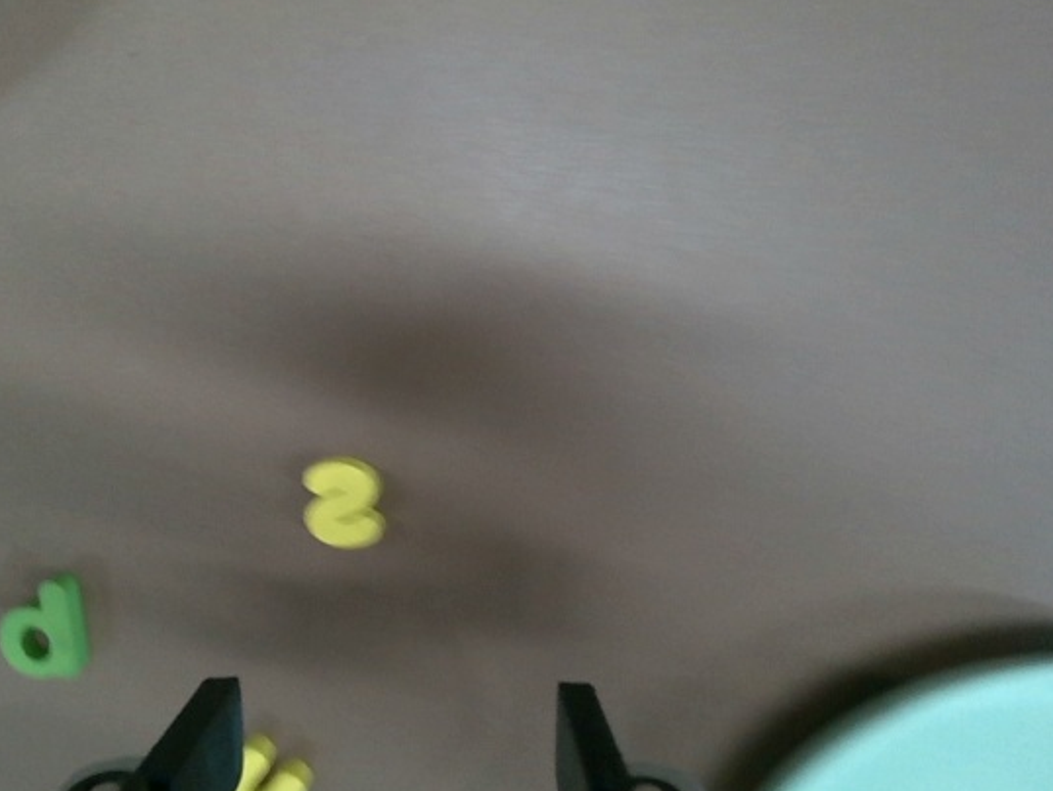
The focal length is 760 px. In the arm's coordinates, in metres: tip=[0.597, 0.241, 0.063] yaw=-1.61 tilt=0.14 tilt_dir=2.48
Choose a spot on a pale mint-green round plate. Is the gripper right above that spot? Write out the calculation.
Pale mint-green round plate: pixel (950, 772)
Spot straight below the gripper: (432, 592)
Offset right in the image ≈ 0.152 m
Offset up in the image ≈ -0.050 m
Image right, in the arm's axes = (cos(yaw), sin(yaw)) = (cos(-1.61), sin(-1.61)) = (-0.039, -0.999)
Image up, in the arm's axes = (-sin(yaw), cos(yaw)) = (0.999, -0.039)
Move = offset right * image right + offset up * image up = 0.152 * (-0.039, -0.999) + (-0.050) * (0.999, -0.039) = (-0.056, -0.150) m
Target = tip + move = (0.597, 0.241) + (-0.056, -0.150) = (0.541, 0.091) m
Length of the move = sqrt((-0.056)^2 + (-0.150)^2) = 0.160 m
Lined up (within 0.02 m)? 0.160 >= 0.02, so no
